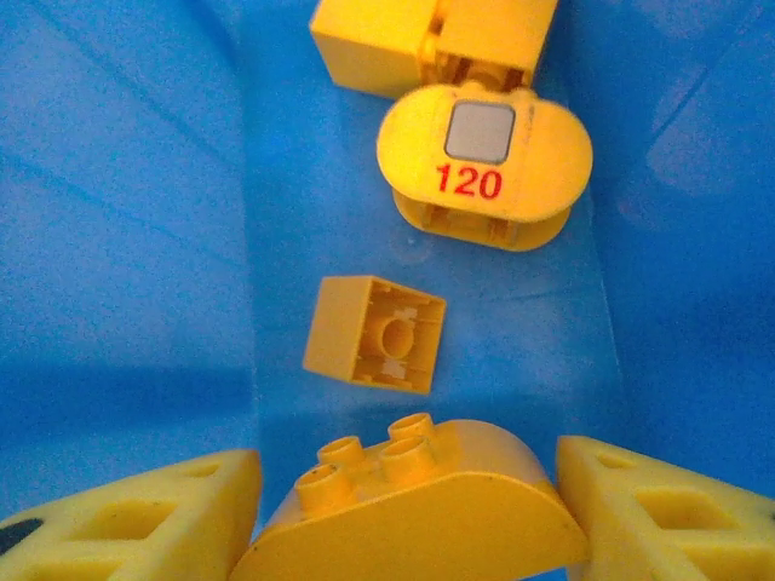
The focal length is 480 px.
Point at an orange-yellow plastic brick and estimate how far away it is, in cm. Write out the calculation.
Position in the image: (375, 333)
Endpoints: (313, 319), (438, 345)
Size in the image = √((438 − 313)² + (345 − 319)²) = 128 px
True size ≈ 4.2 cm
Depth = focal length × true size / size in the image = 480 × 4.2 / 128 = 15.8 cm
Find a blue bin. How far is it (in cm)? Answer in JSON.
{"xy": [189, 172], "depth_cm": 14.6}
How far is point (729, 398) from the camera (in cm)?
9.7
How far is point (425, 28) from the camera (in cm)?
15.0
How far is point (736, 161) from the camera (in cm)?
8.5
